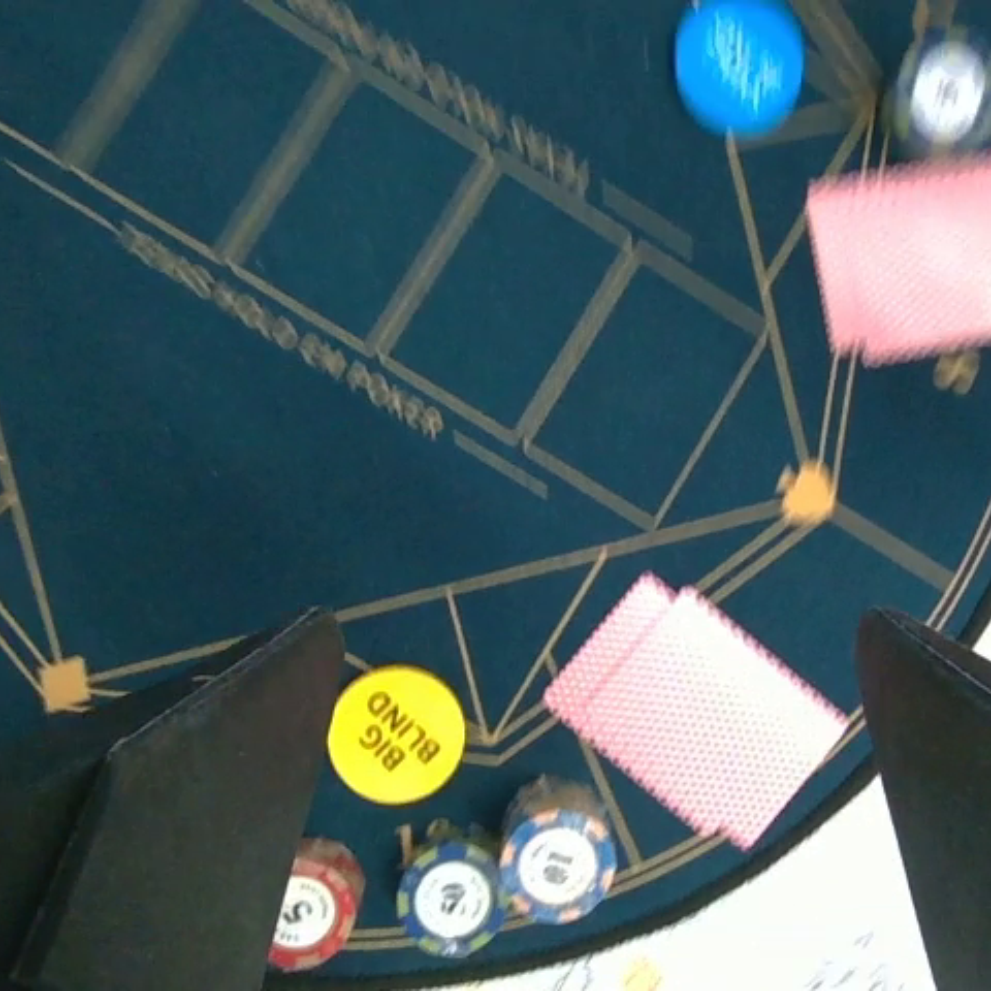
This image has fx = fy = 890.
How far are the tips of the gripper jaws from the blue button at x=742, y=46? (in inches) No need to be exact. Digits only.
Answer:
11
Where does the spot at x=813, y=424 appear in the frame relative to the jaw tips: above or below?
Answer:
above
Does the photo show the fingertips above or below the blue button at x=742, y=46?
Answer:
below
